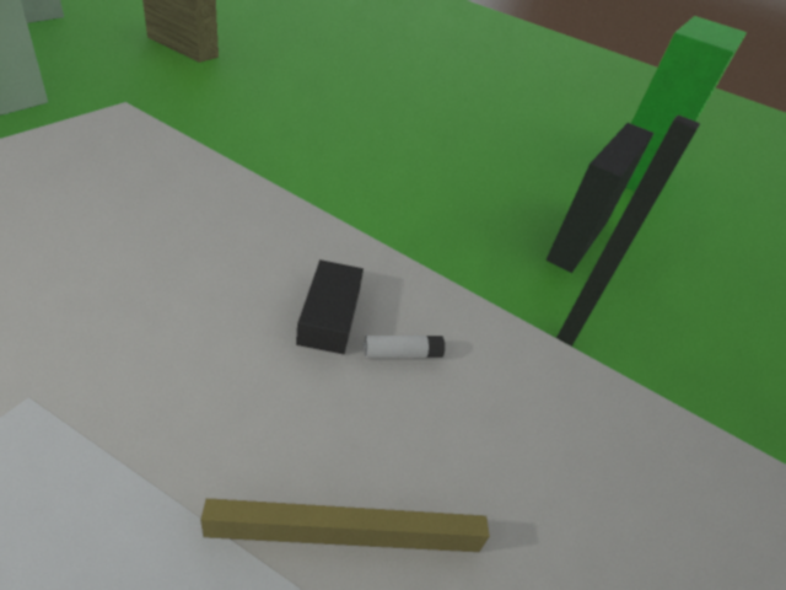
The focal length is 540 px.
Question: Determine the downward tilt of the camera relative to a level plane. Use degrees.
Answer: Approximately 42 degrees

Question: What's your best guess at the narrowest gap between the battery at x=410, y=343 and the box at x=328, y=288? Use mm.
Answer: Approximately 10 mm

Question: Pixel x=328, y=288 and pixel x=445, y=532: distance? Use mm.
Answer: Approximately 166 mm

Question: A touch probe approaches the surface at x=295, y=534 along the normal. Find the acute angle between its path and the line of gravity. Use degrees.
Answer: Approximately 90 degrees

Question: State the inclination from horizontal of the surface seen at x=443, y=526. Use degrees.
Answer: Approximately 0 degrees

